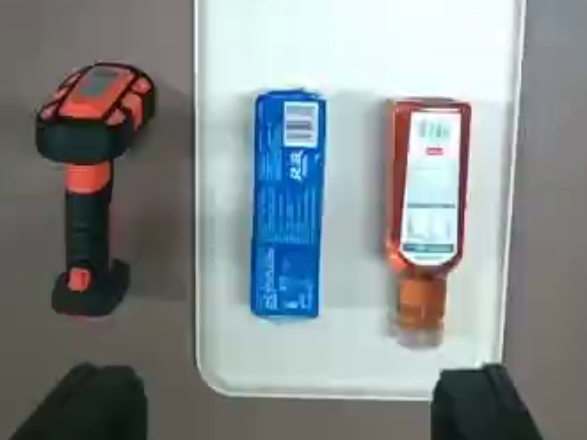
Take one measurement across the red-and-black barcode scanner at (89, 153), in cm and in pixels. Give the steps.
Physical size ≈ 19.8 cm
Opposite edges: (65, 312), (104, 62)
Size in the image = √((104 − 65)² + (312 − 62)²) = 253 px
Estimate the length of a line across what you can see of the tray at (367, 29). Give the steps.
Physical size ≈ 26.6 cm
Opposite edges: (196, 172), (510, 180)
Size in the image = √((510 − 196)² + (180 − 172)²) = 314 px
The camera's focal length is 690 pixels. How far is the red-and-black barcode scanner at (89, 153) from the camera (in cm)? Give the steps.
Depth = focal length × physical size ÷ size in the image = 690 × 19.8 ÷ 253 = 54.0 cm
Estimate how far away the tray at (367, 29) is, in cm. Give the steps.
Depth = focal length × physical size ÷ size in the image = 690 × 26.6 ÷ 314 = 58.5 cm
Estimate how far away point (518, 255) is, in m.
0.593
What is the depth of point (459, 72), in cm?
56.8
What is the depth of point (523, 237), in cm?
59.0
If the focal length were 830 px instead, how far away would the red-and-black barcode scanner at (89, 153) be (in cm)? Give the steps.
Depth = focal length × physical size ÷ size in the image = 830 × 19.8 ÷ 253 = 65.0 cm
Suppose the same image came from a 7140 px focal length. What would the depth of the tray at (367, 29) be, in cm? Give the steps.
Depth = focal length × physical size ÷ size in the image = 7140 × 26.6 ÷ 314 = 604.9 cm
